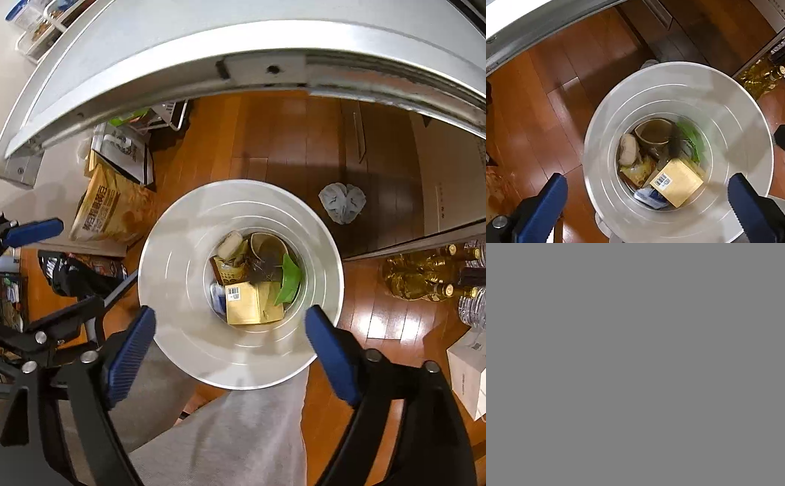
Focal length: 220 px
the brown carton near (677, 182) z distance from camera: 395 mm
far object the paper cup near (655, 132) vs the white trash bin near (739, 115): the paper cup
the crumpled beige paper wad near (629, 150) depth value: 447 mm
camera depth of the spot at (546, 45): 839 mm
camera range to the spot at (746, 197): 87 mm
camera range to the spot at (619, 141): 429 mm
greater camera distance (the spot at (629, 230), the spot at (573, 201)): the spot at (573, 201)
